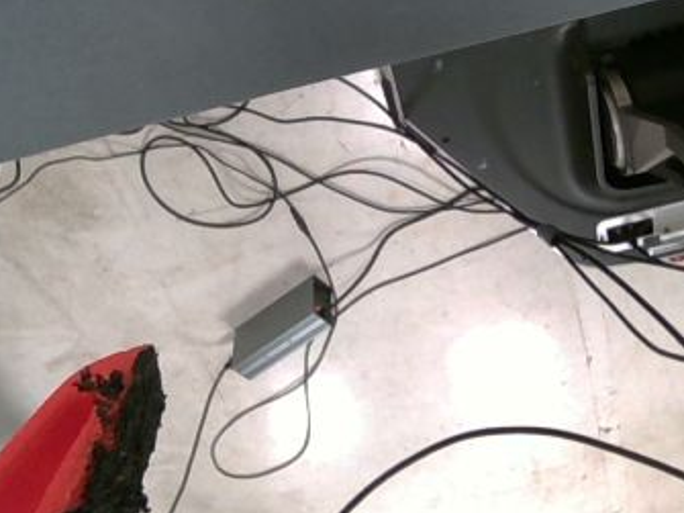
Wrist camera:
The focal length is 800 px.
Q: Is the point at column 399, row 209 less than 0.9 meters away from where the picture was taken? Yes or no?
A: no
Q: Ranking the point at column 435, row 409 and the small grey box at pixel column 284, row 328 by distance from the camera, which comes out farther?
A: the point at column 435, row 409
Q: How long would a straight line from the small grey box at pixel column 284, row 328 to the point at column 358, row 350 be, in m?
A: roughly 0.24 meters
